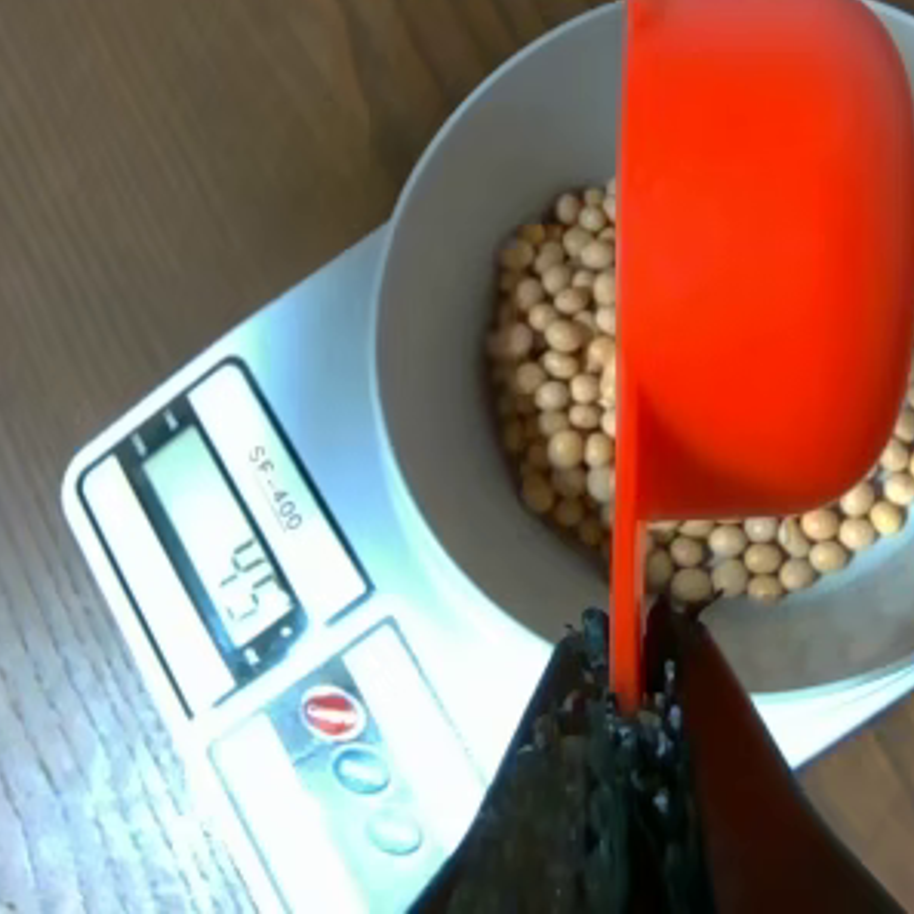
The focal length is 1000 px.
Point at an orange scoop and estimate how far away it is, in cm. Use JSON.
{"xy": [770, 235], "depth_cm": 8.3}
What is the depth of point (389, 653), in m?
0.22
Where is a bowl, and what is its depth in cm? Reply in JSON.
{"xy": [524, 146], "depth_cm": 18.7}
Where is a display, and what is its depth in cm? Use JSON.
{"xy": [229, 558], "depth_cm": 23.3}
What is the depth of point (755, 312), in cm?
8.3
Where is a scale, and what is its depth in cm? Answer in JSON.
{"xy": [340, 666], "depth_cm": 22.3}
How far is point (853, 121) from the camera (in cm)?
8.6
